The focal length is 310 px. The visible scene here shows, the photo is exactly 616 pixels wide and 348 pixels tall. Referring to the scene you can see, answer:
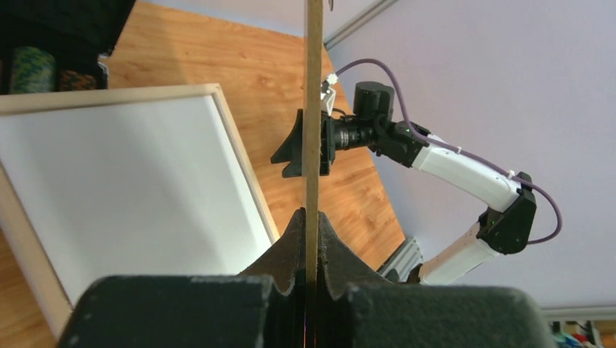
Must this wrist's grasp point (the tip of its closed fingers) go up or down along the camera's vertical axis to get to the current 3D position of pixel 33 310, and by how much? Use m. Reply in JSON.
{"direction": "down", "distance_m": 0.127}

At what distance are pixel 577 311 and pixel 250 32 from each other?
1.129 meters

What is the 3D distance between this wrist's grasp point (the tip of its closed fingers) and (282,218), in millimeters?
511

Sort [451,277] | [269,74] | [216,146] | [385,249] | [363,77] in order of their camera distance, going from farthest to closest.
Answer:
[363,77] > [385,249] > [269,74] > [451,277] > [216,146]

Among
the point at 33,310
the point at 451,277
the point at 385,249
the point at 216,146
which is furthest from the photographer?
the point at 385,249

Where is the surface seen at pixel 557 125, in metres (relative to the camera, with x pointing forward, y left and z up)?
(0.796, -0.625, 0.134)

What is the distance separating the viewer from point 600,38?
71.8cm

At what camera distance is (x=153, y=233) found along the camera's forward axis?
1.437 feet

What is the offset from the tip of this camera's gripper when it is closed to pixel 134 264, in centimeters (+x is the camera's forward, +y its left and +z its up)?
(26.2, 23.6, -9.9)

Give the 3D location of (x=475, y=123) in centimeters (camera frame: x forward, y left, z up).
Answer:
(90.0, -46.6, 15.5)

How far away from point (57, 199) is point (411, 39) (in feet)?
3.092

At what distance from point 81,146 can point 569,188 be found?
1.051 meters

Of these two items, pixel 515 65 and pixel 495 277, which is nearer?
pixel 515 65

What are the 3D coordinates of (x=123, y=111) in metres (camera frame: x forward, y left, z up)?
(0.439, 0.268, 0.093)

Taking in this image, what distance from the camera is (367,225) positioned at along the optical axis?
2.897 feet

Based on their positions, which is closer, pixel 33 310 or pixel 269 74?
pixel 33 310

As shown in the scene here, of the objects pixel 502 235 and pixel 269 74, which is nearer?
pixel 502 235

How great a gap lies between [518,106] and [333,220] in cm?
58.4

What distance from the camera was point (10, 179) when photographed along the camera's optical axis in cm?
33.0

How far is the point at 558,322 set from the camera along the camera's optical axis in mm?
876

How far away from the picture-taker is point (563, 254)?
852 millimetres

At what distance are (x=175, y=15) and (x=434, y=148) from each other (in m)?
0.558

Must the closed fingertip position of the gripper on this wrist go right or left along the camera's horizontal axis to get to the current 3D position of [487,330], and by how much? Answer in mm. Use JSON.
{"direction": "right", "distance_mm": 19}

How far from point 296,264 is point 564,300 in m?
1.114

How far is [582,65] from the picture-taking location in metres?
0.744

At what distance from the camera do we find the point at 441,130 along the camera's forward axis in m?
0.956

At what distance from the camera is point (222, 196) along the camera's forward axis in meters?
0.532
